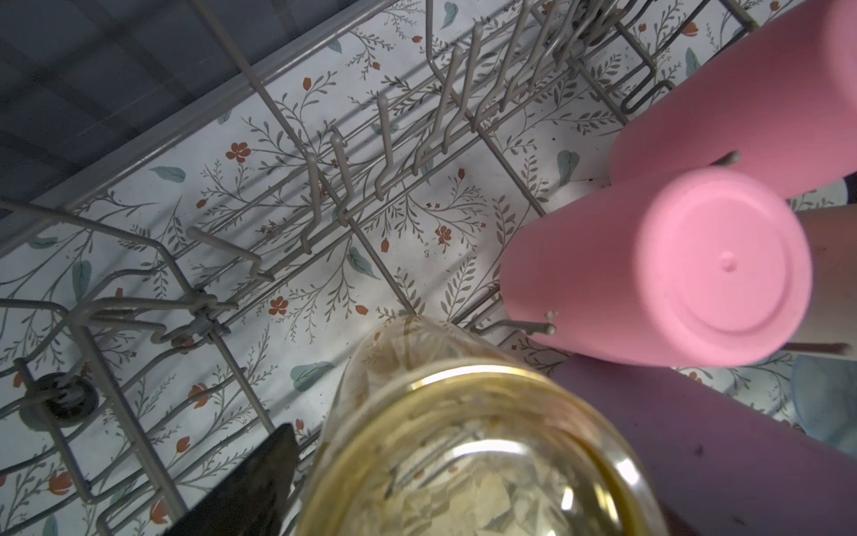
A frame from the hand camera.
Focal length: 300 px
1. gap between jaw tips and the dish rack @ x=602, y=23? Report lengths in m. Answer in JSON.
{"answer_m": 0.318}
